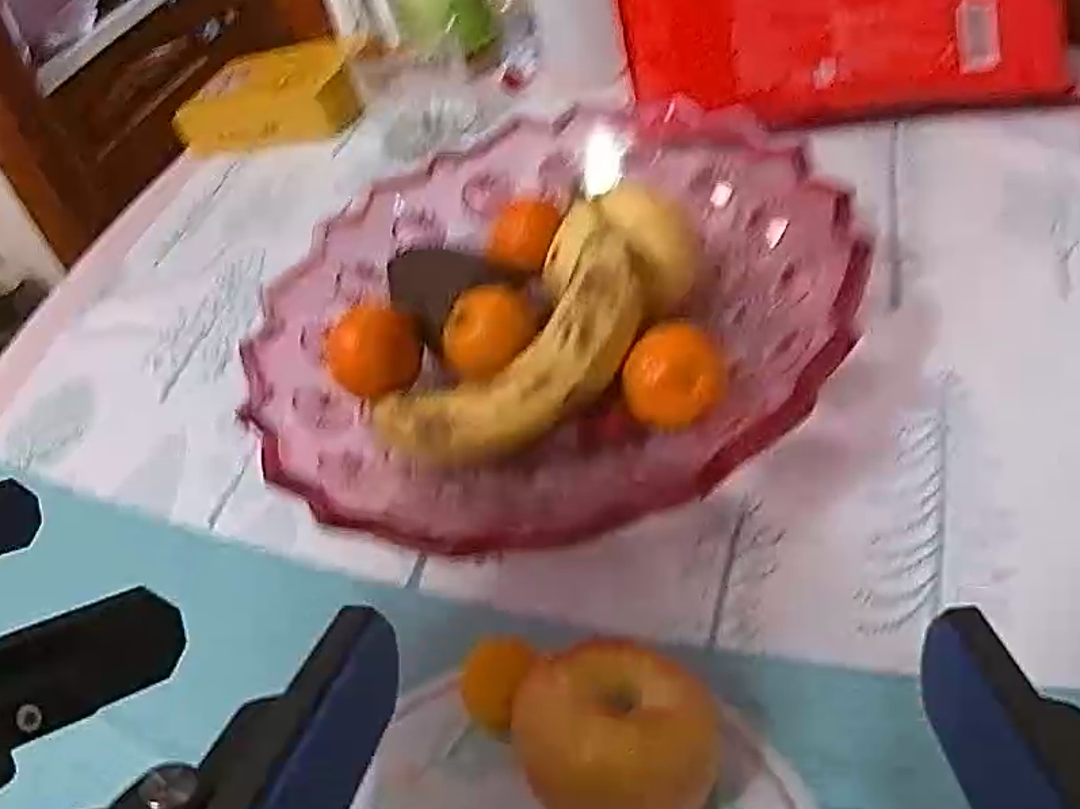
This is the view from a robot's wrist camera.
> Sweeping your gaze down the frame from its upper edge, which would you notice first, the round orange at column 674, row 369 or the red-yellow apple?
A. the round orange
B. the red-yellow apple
A
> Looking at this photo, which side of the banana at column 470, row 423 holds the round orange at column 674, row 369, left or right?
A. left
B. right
B
